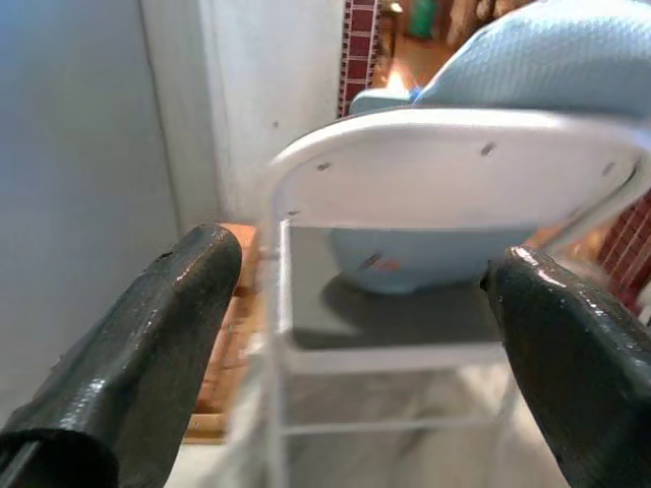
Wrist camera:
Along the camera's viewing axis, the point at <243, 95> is 967 millimetres out.
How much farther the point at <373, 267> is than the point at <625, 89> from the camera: 234 millimetres.
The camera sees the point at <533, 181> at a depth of 403 millimetres.
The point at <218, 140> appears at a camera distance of 1031 millimetres.
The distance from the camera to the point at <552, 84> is 330 millimetres.
